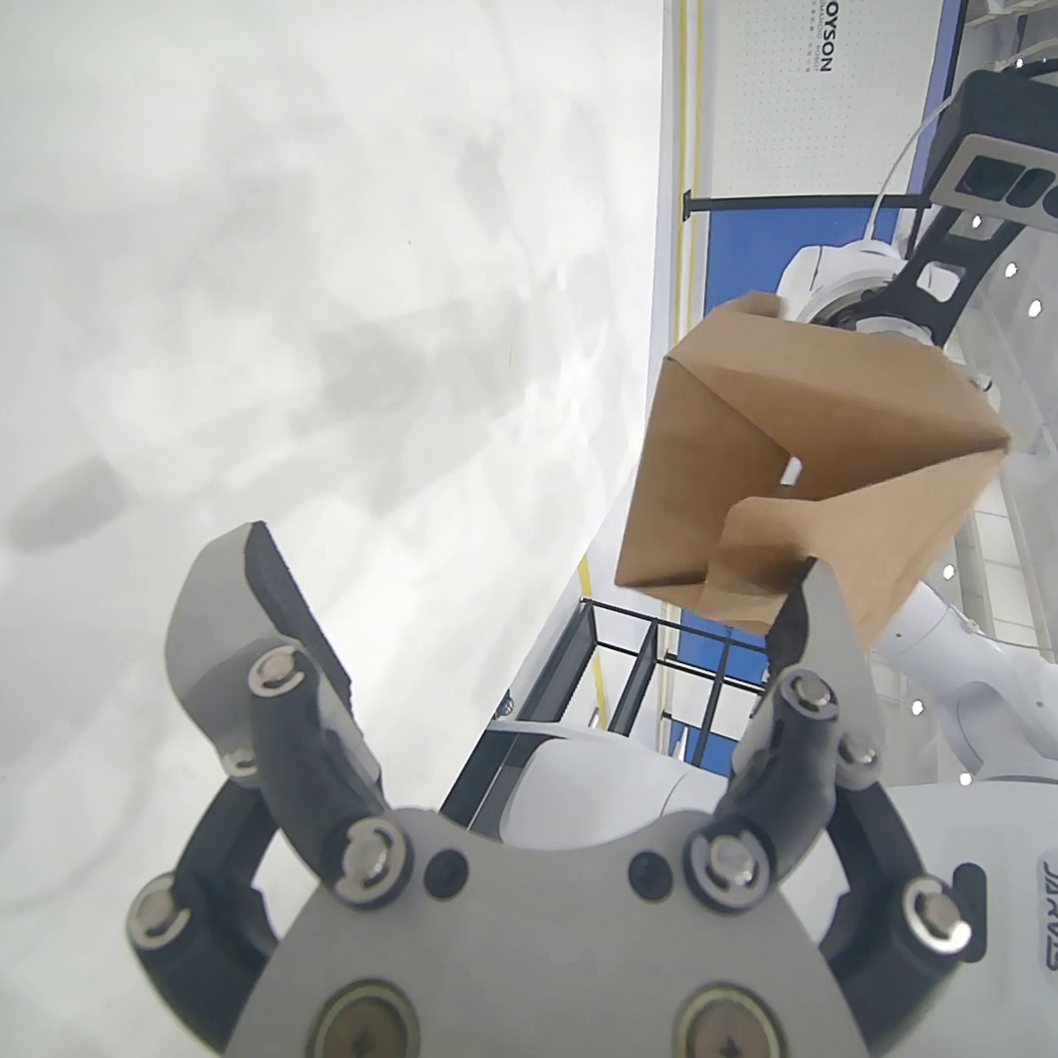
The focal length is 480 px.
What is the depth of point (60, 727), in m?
0.14
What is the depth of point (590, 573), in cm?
245.8
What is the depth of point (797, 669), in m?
0.09
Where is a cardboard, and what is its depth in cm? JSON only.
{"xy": [896, 442], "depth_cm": 10.9}
